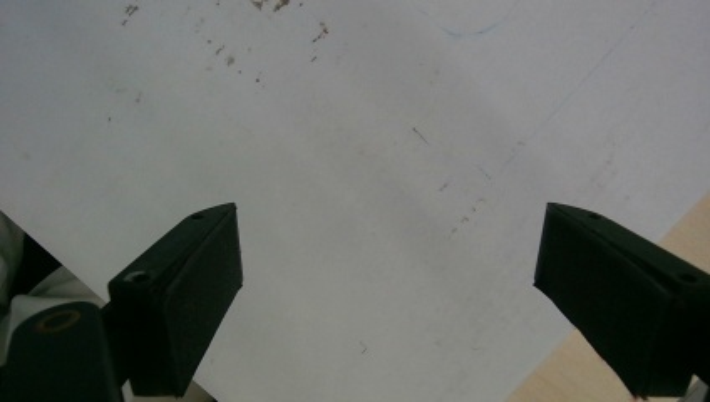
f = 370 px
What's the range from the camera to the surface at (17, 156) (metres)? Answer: 0.249
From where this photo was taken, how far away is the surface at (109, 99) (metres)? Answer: 0.248
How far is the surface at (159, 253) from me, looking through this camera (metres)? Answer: 0.073
